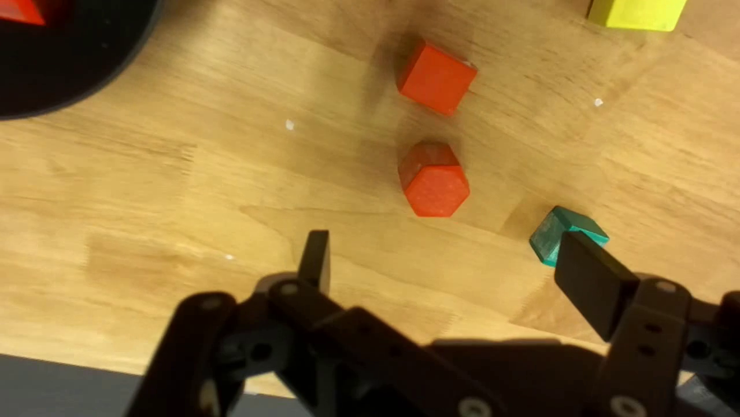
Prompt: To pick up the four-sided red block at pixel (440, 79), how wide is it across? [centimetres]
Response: 3.4 centimetres

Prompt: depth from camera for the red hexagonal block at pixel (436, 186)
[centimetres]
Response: 23.7 centimetres

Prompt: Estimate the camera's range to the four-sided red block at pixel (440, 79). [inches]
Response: 8.5 inches

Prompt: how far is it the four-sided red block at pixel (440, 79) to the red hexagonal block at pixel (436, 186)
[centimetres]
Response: 5.7 centimetres

